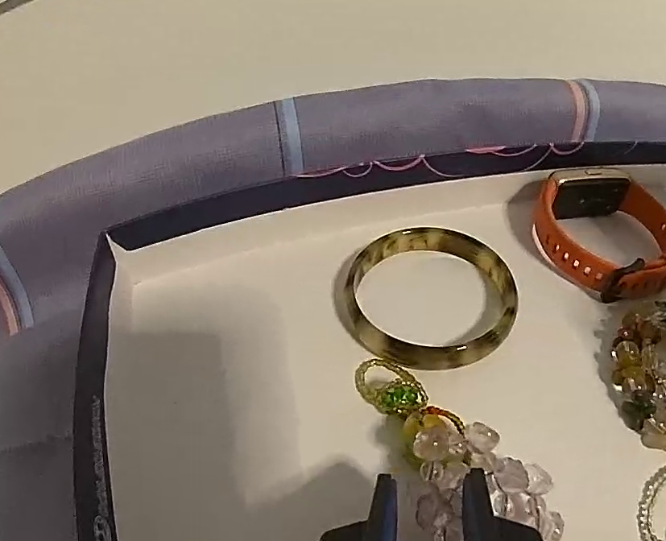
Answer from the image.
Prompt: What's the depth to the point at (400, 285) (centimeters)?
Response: Around 18.2 cm.

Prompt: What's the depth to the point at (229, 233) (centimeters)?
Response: Around 19.3 cm.

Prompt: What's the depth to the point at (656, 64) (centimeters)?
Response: Around 26.4 cm.

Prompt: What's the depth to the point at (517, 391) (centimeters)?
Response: Around 14.9 cm.

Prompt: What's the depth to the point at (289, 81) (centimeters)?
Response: Around 23.9 cm.

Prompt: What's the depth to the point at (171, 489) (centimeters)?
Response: Around 13.6 cm.

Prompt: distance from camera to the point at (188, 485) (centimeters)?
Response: Around 13.7 cm.

